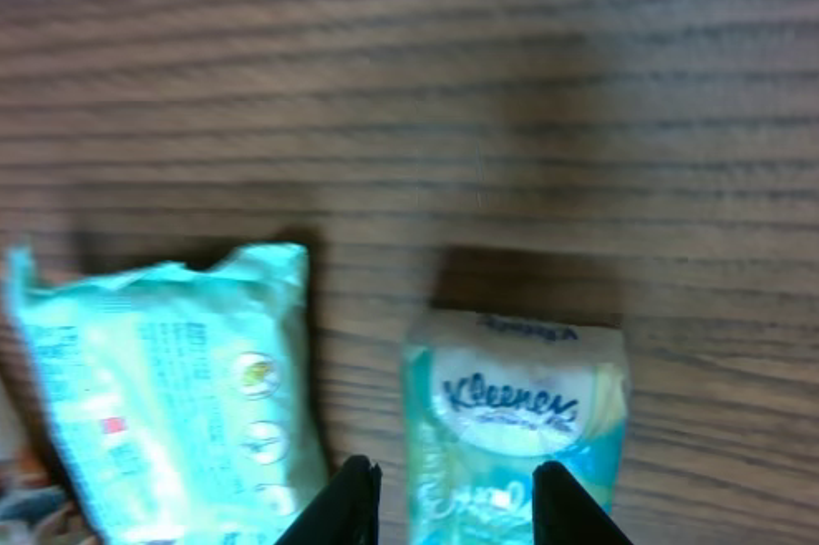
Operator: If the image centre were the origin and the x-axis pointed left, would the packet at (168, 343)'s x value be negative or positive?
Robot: positive
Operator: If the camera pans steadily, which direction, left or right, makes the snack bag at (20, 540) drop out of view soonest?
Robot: right
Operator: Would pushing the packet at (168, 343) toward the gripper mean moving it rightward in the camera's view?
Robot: yes
